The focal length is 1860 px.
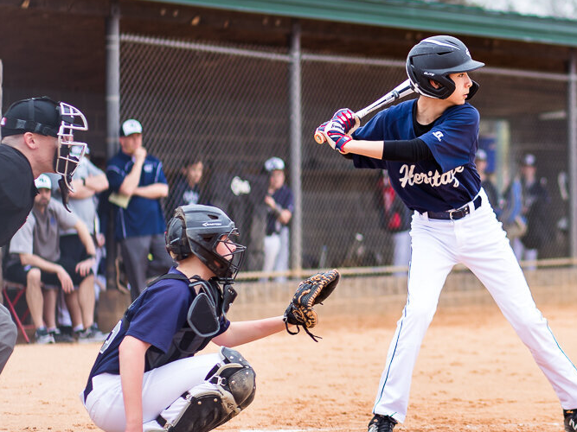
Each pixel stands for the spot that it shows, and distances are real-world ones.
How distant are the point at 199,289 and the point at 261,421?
2743 millimetres

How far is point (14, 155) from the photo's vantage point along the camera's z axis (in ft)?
24.6

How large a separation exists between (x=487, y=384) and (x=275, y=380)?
1429mm

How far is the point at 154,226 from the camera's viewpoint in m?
16.3

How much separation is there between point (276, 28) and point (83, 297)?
544cm

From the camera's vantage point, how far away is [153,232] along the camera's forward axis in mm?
16340

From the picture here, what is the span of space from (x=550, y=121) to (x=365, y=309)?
13.6 m

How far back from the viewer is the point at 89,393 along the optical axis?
747cm

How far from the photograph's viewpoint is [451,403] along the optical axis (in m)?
11.1

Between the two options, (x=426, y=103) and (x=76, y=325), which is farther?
(x=76, y=325)

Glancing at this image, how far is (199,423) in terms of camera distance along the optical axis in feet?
23.9

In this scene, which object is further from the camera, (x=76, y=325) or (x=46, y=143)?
(x=76, y=325)

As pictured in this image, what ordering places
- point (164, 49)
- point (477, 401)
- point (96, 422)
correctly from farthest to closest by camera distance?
point (164, 49) → point (477, 401) → point (96, 422)

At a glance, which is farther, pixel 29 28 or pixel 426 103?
pixel 29 28

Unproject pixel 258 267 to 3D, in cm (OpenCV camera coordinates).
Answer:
(-35, 59, 2151)

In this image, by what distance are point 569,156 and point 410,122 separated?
50.3 feet

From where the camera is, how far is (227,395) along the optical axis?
726 centimetres

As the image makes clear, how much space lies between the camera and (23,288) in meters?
15.2

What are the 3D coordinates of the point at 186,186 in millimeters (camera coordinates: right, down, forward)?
(-1015, -297, 18573)

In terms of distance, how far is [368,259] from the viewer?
24857 mm

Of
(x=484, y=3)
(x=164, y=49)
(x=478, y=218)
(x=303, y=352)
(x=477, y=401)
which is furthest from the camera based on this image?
(x=484, y=3)

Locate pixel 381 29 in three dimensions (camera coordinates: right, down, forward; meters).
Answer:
(1.08, -2.17, 21.72)

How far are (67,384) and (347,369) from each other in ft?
8.80
